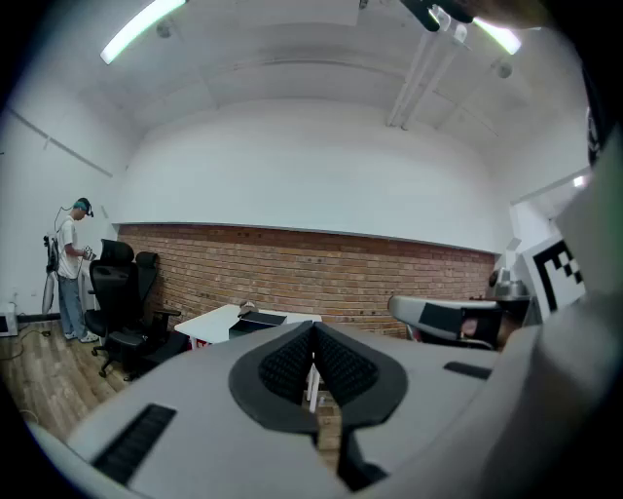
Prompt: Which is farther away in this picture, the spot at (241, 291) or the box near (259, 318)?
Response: the spot at (241, 291)

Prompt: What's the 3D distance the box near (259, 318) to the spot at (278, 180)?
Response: 3.6 ft

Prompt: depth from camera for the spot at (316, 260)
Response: 4.1 ft

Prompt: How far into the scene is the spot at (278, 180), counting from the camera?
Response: 3.9 ft

